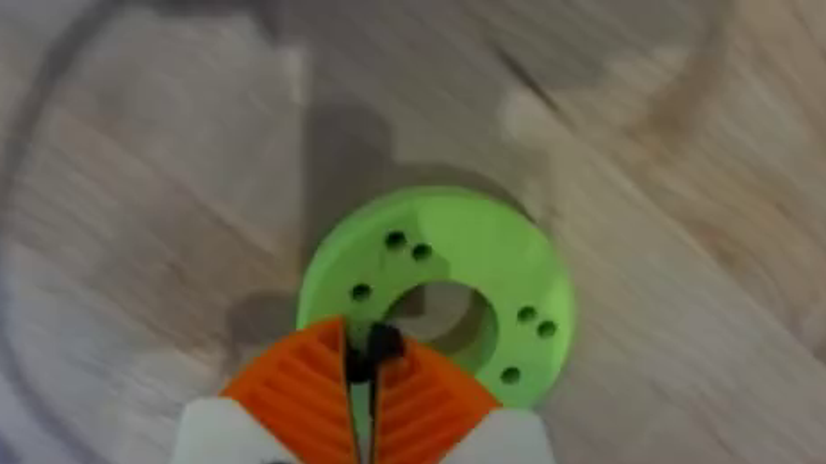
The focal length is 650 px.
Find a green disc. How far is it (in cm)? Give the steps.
Location: (427, 234)
Edges: (329, 237), (572, 329)
Size in pixels = sqrt((572 - 329)**2 + (329 - 237)**2) = 260 px
Actual size ~ 8.3 cm
Depth = focal length * actual size / size in pixels = 650 * 8.3 / 260 = 20.8 cm
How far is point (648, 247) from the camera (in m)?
0.217
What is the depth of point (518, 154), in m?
0.201
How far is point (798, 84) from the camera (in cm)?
19.8
